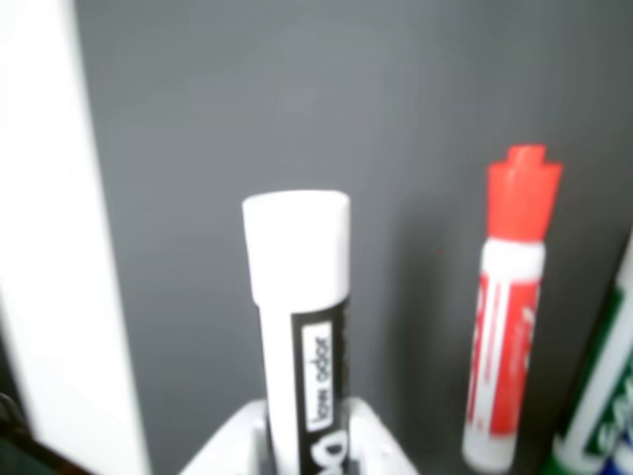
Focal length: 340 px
**Let me know the depth of the red-capped white marker seen at (509, 328). I need it in cm. Answer in JSON.**
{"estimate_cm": 10.1}

**Let me know the depth of the slim white-barrelled black marker seen at (302, 328). I need it in cm. Answer in JSON.**
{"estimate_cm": 7.3}

**Let me know the depth of point (566, 88). I need it in cm. Answer in JSON.**
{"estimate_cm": 10.4}

**Let me know the depth of the green-labelled marker seen at (598, 397). I need it in cm. Answer in JSON.**
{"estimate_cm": 11.0}

**Let me know the depth of the dark grey rectangular mat seen at (298, 89). I need it in cm. Answer in JSON.**
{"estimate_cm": 13.0}

